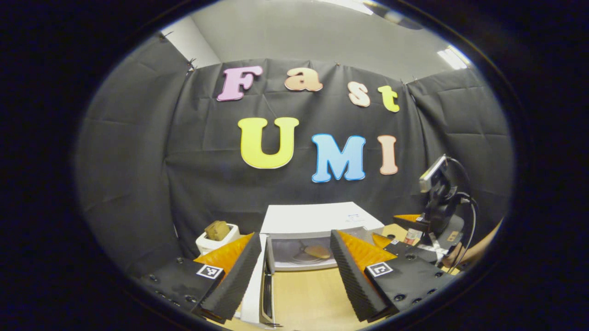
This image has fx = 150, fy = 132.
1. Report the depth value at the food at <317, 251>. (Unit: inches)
About 21.6 in
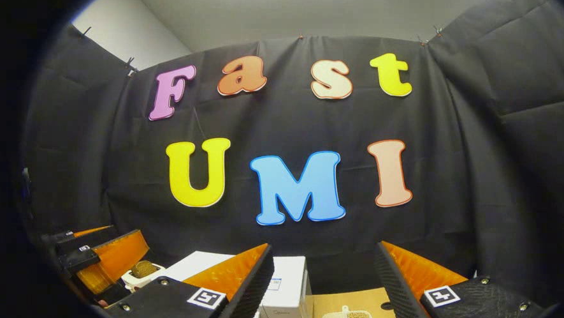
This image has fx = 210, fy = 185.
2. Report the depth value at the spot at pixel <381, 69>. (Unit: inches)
About 30.9 in
